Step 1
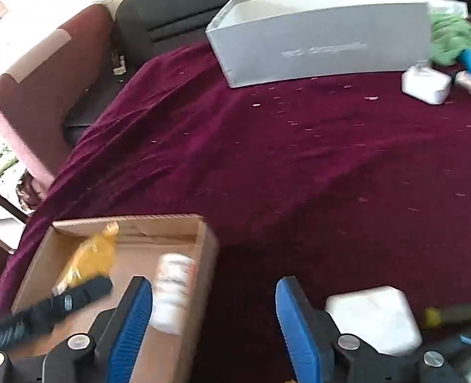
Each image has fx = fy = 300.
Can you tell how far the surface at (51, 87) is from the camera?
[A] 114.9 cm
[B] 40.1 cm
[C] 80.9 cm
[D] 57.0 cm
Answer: [A]
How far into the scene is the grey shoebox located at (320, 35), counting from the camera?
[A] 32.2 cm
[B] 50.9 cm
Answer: [A]
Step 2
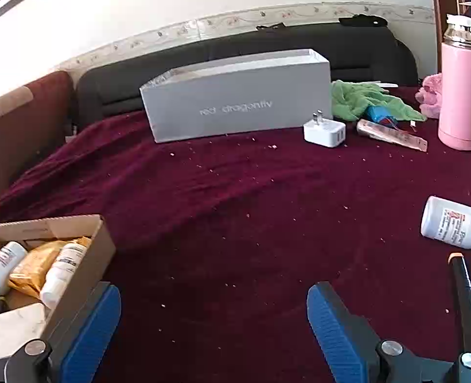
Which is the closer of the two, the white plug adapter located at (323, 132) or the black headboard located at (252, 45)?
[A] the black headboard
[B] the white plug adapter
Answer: [B]
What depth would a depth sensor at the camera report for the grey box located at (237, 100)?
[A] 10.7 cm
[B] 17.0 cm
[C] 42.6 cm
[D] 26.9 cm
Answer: [C]
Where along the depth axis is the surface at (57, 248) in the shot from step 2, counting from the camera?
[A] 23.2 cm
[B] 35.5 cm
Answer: [A]
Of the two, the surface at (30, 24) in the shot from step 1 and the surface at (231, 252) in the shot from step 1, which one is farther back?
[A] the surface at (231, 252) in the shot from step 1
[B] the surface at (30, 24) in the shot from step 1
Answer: [B]
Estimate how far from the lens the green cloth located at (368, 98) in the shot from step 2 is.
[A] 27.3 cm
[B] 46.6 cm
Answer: [B]
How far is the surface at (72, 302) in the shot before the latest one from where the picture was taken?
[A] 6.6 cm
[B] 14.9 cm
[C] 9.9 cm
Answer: [B]
